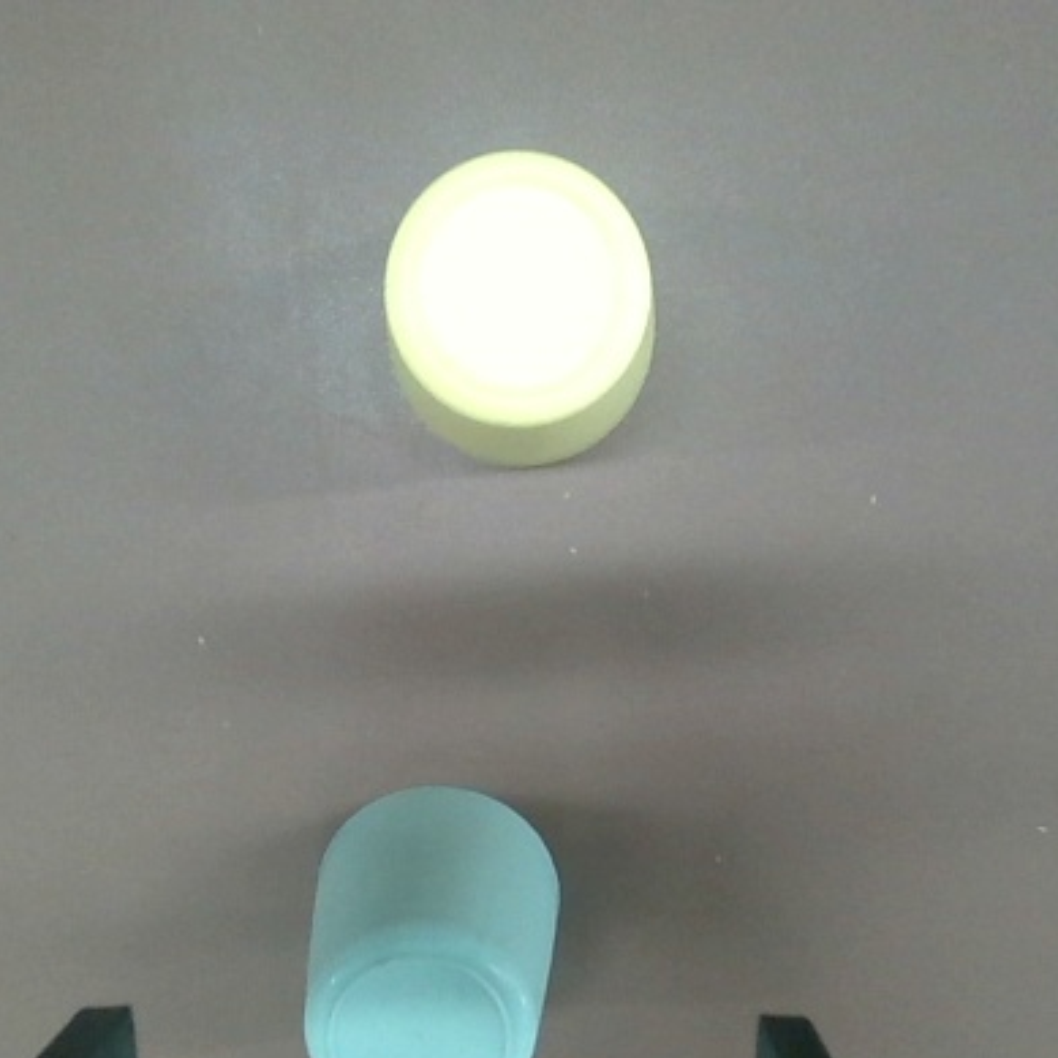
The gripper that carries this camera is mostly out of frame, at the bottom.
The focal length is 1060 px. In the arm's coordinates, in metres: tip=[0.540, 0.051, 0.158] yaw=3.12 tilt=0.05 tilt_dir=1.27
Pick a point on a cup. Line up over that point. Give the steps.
Cup: at (431, 953)
Spot straight below the gripper: (492, 768)
Offset right in the picture ≈ -0.012 m
Offset up in the picture ≈ -0.024 m
Picture right, in the arm's axes = (cos(yaw), sin(yaw)) = (cos(3.12), sin(3.12)) = (-1.000, 0.022)
Picture up, in the arm's axes = (-sin(yaw), cos(yaw)) = (-0.022, -1.000)
Move = offset right × picture right + offset up × picture up = -0.012 × (-1.000, 0.022) + (-0.024) × (-0.022, -1.000) = (0.013, 0.024) m
Goal = tip + move = (0.540, 0.051) + (0.013, 0.024) = (0.553, 0.075) m
Distance to move = √(0.013² + 0.024²) = 0.027 m
Lined up before moving (within 0.02 m)? 0.027 ≥ 0.02, so no
